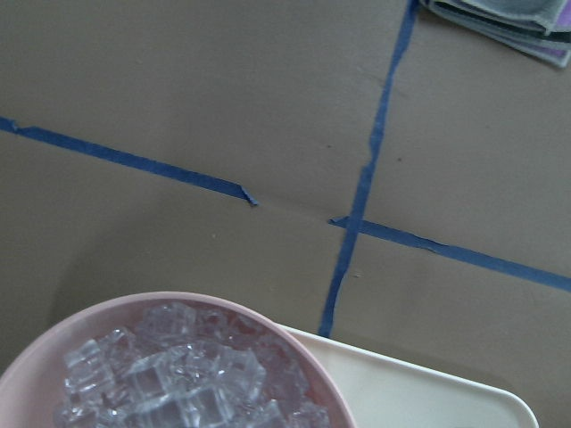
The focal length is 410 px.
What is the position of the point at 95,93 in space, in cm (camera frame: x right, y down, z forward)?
(-14.4, -9.0, 31.1)

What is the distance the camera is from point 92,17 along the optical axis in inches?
12.44

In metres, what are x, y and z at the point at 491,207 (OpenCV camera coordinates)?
(0.152, -0.004, 0.307)

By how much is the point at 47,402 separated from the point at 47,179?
16.0cm

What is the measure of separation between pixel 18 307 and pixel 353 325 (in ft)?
0.797

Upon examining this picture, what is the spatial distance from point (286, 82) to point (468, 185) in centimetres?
15.7

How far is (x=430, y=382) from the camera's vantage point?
0.958ft

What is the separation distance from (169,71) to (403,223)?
210 mm

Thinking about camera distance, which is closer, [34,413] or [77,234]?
[34,413]

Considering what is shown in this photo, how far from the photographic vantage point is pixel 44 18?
1.036 ft

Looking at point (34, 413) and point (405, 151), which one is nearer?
point (34, 413)

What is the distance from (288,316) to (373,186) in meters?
0.114

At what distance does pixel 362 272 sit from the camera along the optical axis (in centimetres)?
30.1

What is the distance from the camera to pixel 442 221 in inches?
12.03

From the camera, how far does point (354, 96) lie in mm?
312

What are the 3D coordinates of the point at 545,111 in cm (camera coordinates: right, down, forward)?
(19.7, -7.8, 31.4)

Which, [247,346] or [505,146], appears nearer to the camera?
[247,346]

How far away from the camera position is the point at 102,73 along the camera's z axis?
12.29 inches

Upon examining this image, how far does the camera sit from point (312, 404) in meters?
0.236

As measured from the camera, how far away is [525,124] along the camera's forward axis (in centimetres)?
31.2

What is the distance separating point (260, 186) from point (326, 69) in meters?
0.103
